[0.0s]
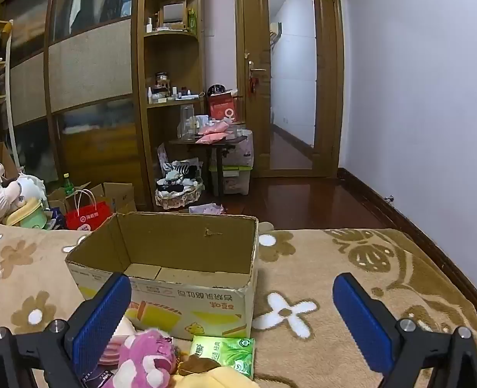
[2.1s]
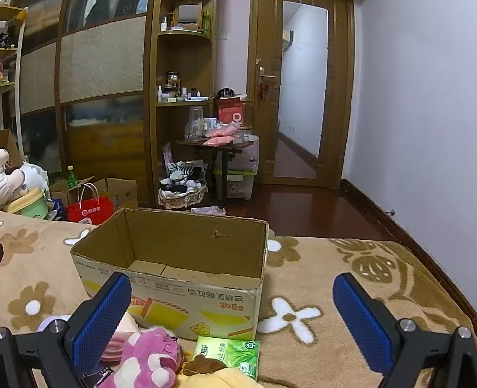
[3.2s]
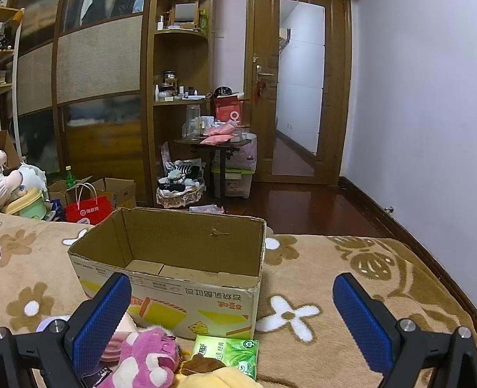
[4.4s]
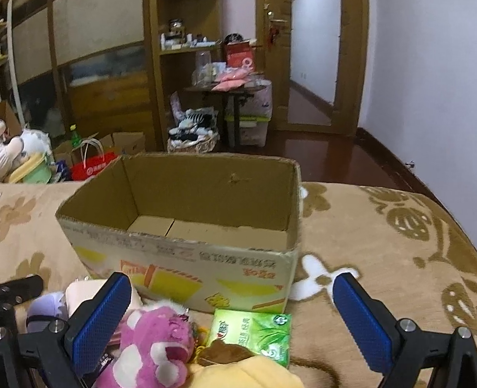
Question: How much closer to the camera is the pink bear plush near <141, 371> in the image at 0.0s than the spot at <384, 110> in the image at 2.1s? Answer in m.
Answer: 1.274 meters

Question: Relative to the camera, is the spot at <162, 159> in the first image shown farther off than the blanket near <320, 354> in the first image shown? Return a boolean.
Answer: true

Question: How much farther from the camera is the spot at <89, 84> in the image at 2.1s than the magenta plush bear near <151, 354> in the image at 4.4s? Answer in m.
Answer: 1.022 meters

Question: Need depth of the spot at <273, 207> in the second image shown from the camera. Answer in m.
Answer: 1.731 meters

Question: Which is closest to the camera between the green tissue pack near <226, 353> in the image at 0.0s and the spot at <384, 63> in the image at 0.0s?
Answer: the green tissue pack near <226, 353> in the image at 0.0s

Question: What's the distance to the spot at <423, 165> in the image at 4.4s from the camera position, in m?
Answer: 1.136 meters

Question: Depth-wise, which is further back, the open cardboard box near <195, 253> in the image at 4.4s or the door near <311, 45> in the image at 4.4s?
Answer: the door

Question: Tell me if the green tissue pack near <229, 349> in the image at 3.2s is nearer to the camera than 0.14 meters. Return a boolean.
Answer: false

